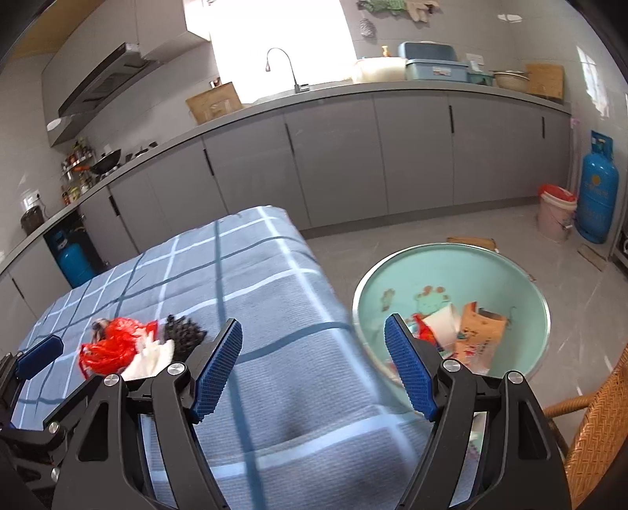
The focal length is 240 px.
- Looking at this photo, would you say the point at (408,192) is nearer to the camera than the point at (402,92)? Return JSON.
- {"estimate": false}
- is the point at (462,326) behind the point at (482,214) depth-wise
Return JSON.
- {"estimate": false}
- Is the point at (157,289) nearer the camera than the point at (408,144) is? Return JSON.
- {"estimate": true}
